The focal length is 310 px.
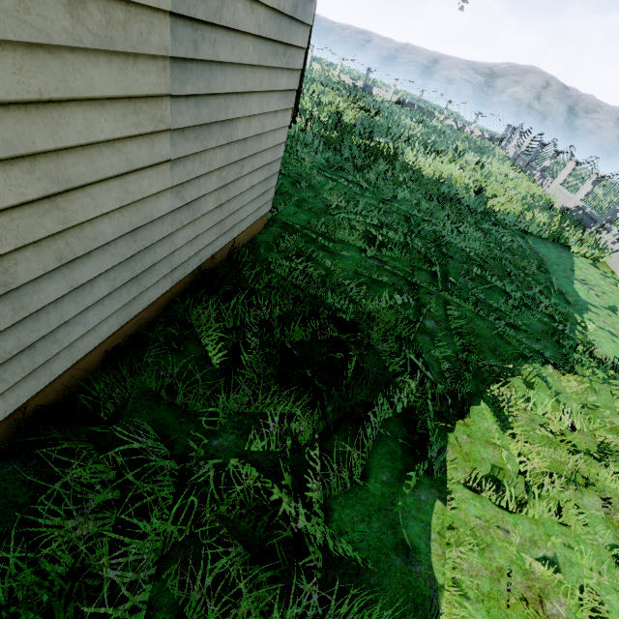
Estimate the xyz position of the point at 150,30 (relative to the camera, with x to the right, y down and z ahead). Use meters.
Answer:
(-1.06, -1.86, 2.06)

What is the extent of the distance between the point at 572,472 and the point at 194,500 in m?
4.34

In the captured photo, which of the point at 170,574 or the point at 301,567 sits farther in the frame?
the point at 301,567

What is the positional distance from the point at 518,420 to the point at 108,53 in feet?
18.9

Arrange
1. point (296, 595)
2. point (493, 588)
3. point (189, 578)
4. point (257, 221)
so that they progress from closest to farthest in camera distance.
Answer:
point (189, 578)
point (296, 595)
point (493, 588)
point (257, 221)

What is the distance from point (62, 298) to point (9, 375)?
62 cm

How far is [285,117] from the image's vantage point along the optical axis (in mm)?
4824

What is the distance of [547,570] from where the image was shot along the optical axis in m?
2.99

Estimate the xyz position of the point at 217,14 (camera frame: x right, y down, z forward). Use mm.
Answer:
(-762, -2431, 2555)

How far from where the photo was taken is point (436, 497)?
3.19 m

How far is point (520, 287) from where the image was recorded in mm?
7758

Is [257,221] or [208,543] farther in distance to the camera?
[257,221]

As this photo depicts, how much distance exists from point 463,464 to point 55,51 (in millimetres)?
4828

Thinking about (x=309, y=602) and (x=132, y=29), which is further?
(x=309, y=602)

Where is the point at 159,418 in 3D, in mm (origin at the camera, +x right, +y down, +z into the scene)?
(-1443, 1044, 2969)

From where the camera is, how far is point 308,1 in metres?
3.92

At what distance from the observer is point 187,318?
392cm

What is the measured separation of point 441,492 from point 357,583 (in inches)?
50.7

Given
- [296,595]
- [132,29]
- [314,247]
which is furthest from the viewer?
[314,247]

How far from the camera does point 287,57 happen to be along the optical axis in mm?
4039

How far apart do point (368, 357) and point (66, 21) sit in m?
4.10

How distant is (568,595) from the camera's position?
282 centimetres

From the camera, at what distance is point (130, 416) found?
2.91 m
